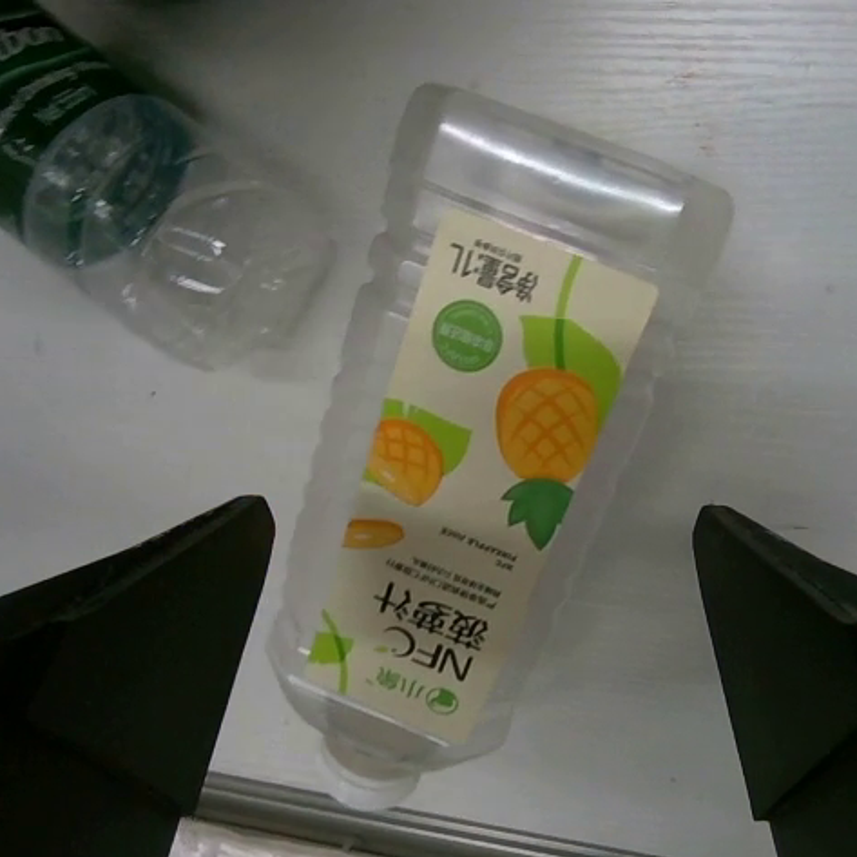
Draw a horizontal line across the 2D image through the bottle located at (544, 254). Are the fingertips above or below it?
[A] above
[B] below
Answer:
B
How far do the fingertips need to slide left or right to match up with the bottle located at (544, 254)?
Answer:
right by 13 mm
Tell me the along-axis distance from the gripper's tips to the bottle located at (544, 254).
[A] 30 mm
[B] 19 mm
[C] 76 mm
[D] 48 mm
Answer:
D
